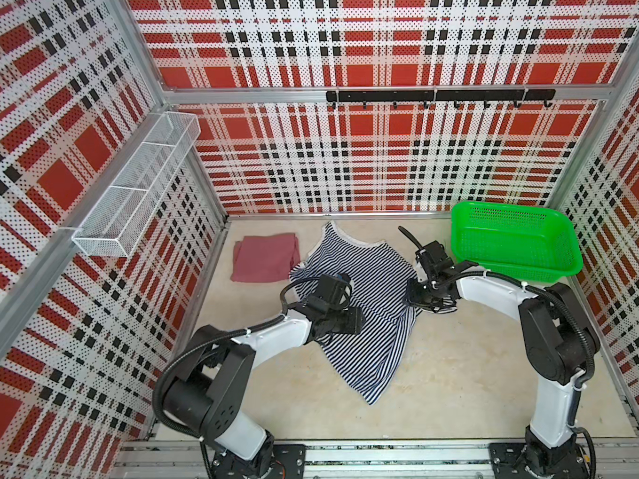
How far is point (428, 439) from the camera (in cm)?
79.0
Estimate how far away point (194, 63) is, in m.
0.862
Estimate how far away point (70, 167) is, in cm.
65.2
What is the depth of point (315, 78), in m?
0.897
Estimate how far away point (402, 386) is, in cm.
85.9
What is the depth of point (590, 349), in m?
0.524
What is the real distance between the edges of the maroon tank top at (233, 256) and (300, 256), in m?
0.211
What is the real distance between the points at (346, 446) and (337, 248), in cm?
57.5
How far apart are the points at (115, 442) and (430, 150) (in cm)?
110.5
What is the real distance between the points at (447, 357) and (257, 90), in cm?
87.1
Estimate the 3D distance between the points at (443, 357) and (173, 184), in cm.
90.5
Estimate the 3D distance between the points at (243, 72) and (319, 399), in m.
0.846
